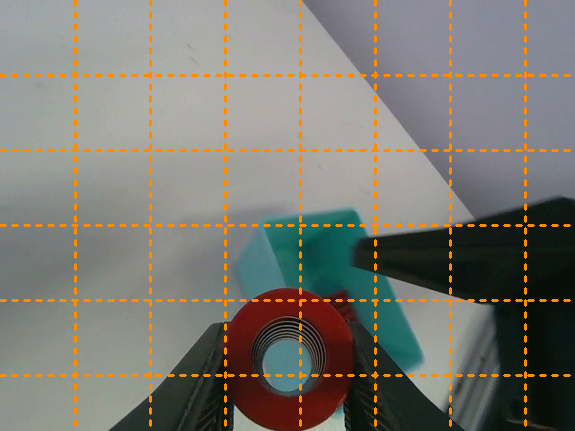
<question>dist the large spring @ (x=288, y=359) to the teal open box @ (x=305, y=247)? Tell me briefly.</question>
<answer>That's roughly 12.5 cm.</answer>
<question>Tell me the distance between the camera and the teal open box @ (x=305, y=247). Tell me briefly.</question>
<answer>35.6 cm, roughly.</answer>
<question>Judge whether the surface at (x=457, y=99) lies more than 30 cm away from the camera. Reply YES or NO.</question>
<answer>YES</answer>
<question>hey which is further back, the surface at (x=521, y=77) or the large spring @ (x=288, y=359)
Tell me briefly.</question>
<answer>It would be the surface at (x=521, y=77).</answer>
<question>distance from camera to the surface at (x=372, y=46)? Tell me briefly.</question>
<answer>Approximately 60.9 cm.</answer>
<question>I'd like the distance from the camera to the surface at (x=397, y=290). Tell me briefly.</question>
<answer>40.8 cm or so.</answer>
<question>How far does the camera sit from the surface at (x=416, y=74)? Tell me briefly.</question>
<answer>58.1 cm.</answer>
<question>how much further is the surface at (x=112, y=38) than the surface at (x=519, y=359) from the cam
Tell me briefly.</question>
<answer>22.1 cm.</answer>
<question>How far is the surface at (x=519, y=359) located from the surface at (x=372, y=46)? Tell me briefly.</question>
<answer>approx 59.4 cm</answer>
